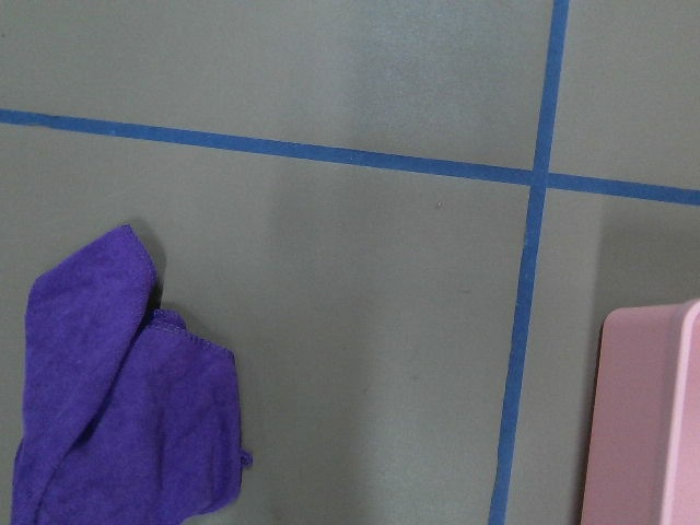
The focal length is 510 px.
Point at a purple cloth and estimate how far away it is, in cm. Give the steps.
Location: (132, 438)
Edges: (26, 375), (235, 375)
Span in the image = 235 − 26 = 209 px
Actual span ≈ 12.5 cm
Distance from the camera = focal length × actual span / span in the image = 510 × 12.5 / 209 = 30.5 cm
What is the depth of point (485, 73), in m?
0.333
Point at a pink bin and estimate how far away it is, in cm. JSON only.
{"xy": [642, 478], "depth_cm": 24.3}
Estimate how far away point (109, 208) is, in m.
0.347
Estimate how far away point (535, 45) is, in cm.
33.1
